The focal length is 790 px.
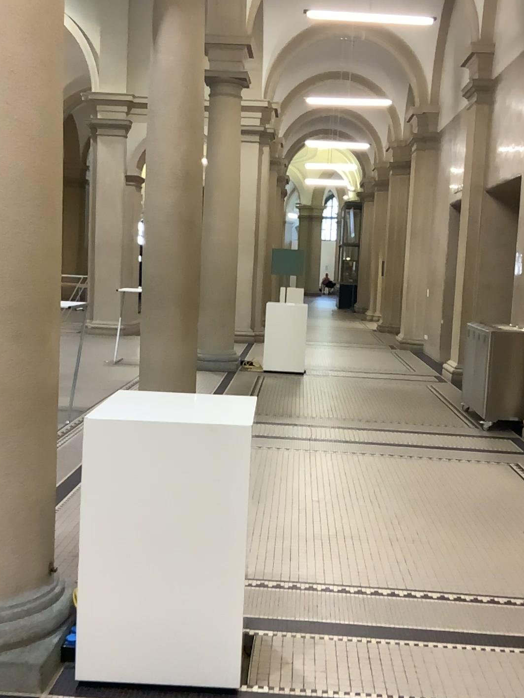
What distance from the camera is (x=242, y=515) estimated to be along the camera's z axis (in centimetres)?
284

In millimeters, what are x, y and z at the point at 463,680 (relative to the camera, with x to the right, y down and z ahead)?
(778, 1276, 3059)

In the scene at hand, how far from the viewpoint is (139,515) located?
284cm

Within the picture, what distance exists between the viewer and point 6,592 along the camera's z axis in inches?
119

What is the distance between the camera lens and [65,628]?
310cm

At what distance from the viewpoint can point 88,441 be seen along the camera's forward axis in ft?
9.30

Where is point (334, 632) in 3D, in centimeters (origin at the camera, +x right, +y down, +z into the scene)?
(31, 121, 340)

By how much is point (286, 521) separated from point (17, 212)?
2668mm

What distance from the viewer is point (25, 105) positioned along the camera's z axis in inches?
111

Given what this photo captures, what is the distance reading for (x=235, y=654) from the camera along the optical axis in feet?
9.61

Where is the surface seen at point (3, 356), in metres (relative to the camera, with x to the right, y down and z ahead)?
(-0.94, 0.03, 2.87)

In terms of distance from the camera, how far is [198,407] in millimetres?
2908

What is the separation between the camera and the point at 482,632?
3465 millimetres
